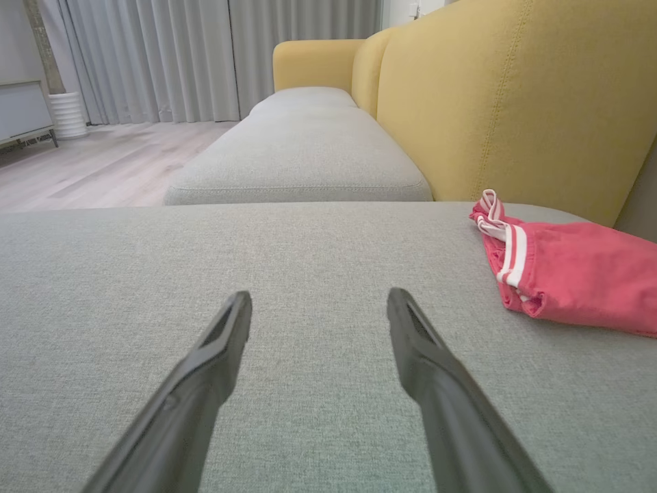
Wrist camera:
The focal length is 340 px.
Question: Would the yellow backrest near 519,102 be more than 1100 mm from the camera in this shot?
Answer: No

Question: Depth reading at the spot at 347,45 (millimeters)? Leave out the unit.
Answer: 2705

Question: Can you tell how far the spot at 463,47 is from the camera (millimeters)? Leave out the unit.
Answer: 648

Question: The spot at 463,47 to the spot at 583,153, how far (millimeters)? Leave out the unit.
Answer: 282

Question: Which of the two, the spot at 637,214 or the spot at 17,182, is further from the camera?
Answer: spot at 17,182

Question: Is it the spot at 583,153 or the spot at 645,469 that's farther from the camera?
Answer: spot at 583,153

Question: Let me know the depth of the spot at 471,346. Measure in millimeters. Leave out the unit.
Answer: 226

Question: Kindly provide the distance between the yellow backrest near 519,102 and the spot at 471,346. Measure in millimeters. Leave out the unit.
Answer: 476

